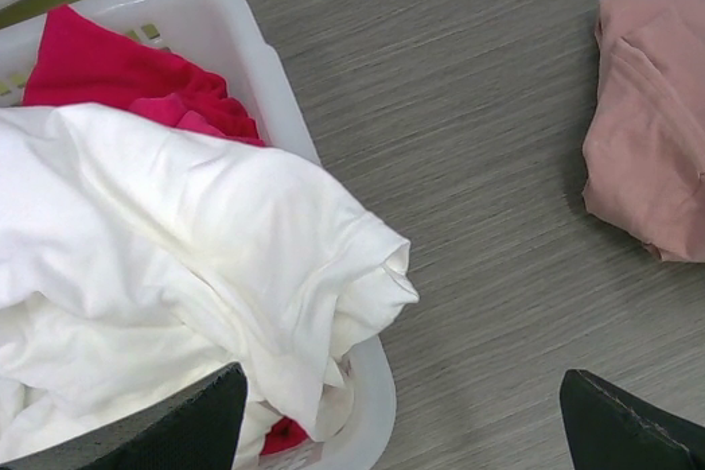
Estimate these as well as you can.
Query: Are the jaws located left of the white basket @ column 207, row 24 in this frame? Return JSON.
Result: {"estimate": false}
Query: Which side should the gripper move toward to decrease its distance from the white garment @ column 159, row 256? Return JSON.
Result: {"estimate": "left"}
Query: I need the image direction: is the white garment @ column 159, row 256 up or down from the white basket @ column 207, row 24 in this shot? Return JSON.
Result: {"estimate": "down"}
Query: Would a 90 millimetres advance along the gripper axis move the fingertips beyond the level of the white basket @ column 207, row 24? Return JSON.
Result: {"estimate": false}
